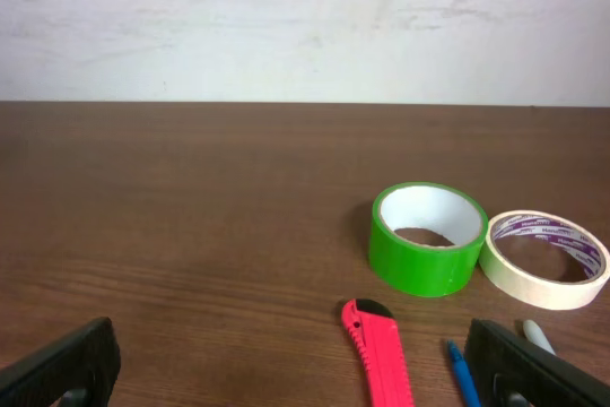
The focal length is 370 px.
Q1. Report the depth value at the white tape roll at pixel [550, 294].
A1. 26.8 cm

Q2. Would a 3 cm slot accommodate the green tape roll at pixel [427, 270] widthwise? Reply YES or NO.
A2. NO

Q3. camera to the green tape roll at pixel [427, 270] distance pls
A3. 27.3 cm

